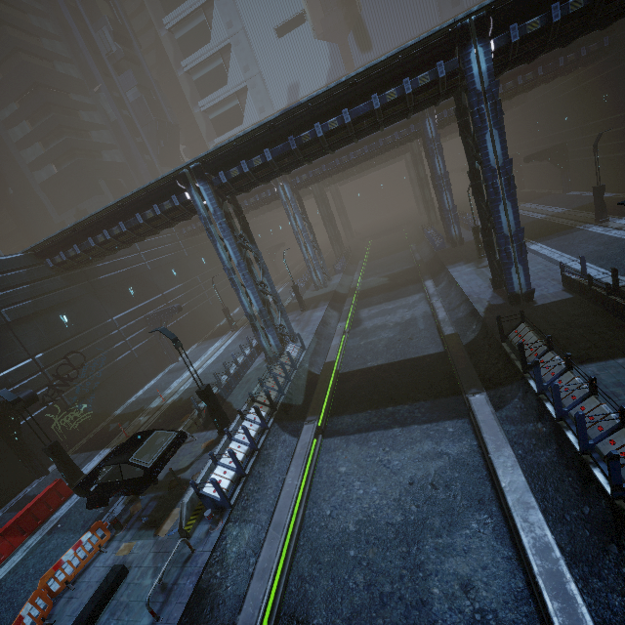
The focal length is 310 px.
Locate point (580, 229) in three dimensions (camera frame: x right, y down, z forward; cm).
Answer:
(1840, -566, 2145)

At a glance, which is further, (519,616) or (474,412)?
(474,412)

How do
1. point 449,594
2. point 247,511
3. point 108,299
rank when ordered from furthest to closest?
point 108,299
point 247,511
point 449,594

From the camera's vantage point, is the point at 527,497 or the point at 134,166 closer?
the point at 527,497

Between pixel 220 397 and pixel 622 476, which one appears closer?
pixel 622 476

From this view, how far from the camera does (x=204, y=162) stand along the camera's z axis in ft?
51.7

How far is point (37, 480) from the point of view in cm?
1714

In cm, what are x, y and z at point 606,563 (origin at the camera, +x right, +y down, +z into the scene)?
(594, 507, 630)

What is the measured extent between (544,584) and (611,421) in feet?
13.2

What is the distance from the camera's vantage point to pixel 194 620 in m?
7.84

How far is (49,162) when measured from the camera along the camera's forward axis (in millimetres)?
43625

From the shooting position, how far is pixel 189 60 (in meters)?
50.2

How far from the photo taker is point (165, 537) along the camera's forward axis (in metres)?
10.2

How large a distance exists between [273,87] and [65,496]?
56202 millimetres

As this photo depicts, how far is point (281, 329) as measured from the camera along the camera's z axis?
20.1 meters

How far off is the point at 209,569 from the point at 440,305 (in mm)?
17160

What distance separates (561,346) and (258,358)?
16538 millimetres

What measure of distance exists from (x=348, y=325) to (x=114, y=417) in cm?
1759

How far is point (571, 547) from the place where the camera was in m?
6.91

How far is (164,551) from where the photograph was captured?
968cm

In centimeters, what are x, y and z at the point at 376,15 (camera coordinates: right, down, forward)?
(883, -4107, 4316)

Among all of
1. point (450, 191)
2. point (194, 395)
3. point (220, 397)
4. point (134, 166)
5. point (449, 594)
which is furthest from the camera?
point (134, 166)

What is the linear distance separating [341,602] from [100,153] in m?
59.4
